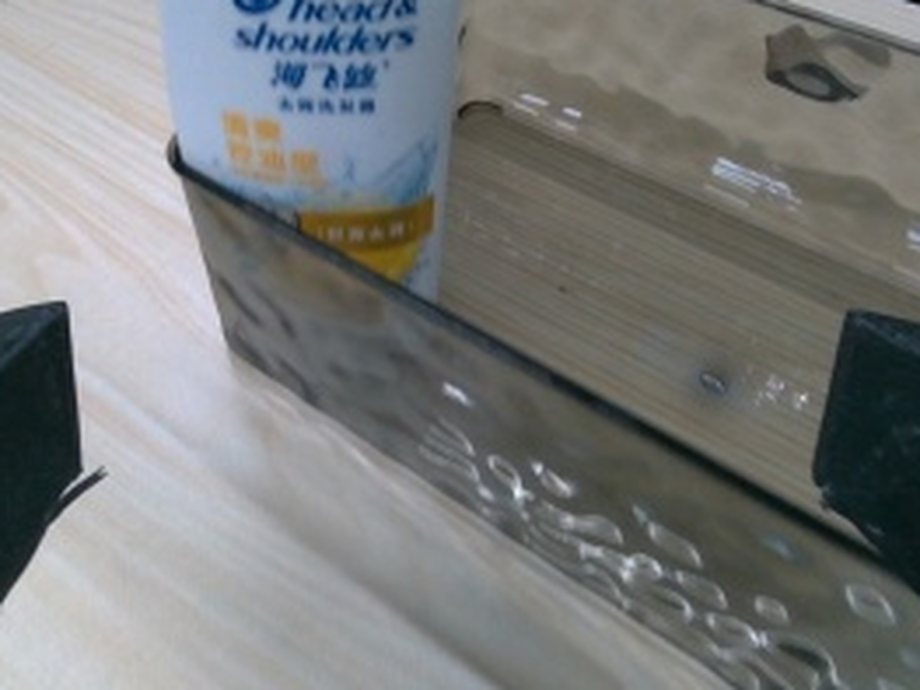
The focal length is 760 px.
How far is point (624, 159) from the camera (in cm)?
28.3
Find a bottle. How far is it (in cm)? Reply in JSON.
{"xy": [309, 43], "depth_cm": 13.6}
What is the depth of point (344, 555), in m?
0.193
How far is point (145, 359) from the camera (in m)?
0.231
